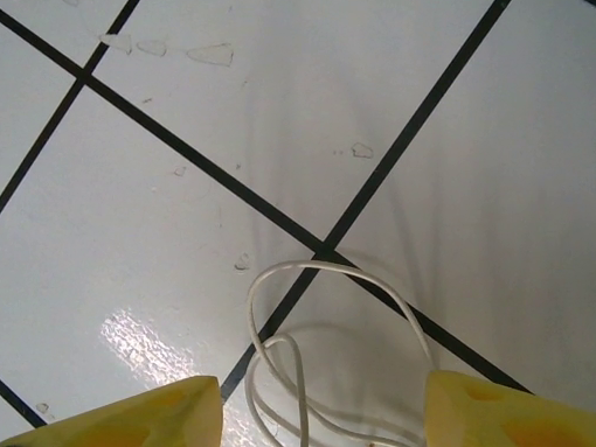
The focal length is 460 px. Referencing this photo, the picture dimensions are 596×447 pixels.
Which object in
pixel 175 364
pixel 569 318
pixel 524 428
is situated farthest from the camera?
pixel 175 364

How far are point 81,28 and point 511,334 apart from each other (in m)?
0.165

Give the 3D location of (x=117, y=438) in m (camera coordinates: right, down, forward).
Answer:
(-0.028, 0.034, 0.072)

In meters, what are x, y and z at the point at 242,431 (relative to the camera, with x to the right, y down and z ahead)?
(-0.016, 0.061, 0.136)

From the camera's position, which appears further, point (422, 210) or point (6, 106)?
point (6, 106)

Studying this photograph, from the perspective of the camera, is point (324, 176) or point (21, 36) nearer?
point (324, 176)

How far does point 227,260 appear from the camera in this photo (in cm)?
14.0

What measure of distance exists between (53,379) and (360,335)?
0.330 feet

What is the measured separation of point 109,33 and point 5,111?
4.6 cm

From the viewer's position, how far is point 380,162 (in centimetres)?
13.3

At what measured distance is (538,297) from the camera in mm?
122

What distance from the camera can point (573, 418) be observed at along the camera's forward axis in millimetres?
68

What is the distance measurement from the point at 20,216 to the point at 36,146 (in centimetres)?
2.4

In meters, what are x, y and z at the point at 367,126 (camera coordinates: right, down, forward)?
(0.020, -0.028, 0.134)

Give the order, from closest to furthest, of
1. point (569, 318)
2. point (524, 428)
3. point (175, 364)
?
point (524, 428)
point (569, 318)
point (175, 364)

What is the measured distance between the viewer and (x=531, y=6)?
0.416 ft

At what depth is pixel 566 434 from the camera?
6.7cm

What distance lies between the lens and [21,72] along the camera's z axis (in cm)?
16.0

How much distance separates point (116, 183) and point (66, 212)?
0.020 m

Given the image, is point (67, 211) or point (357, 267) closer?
point (357, 267)

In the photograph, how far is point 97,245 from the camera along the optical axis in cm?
15.0

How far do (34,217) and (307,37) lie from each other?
107 mm

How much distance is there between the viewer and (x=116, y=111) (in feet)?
0.497
